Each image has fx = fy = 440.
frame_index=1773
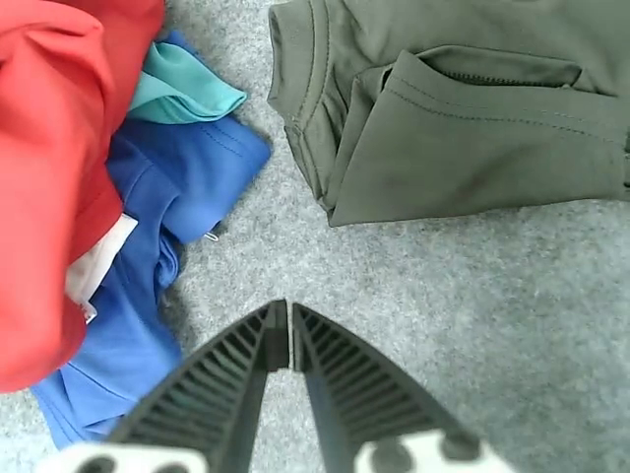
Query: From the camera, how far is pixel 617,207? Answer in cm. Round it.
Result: 22
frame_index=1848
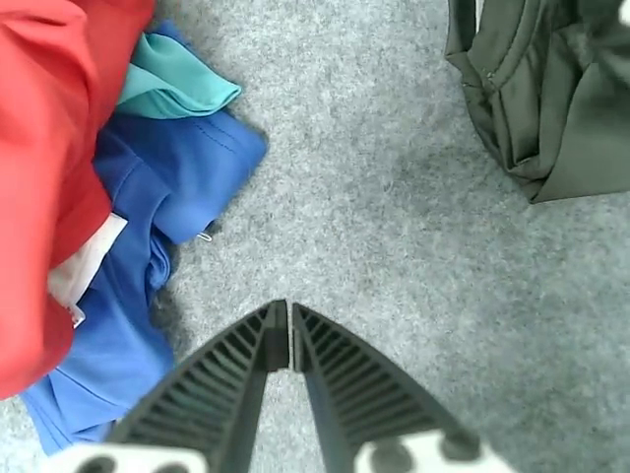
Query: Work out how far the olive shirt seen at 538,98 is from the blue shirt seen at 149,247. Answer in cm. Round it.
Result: 20
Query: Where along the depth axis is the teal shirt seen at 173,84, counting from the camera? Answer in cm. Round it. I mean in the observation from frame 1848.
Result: 23
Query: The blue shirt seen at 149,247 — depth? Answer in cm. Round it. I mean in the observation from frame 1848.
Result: 23
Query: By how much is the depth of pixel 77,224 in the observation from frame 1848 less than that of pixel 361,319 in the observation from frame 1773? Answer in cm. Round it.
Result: 4
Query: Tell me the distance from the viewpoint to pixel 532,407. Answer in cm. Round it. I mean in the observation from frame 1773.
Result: 22
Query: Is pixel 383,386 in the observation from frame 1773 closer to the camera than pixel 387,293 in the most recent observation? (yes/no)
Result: yes
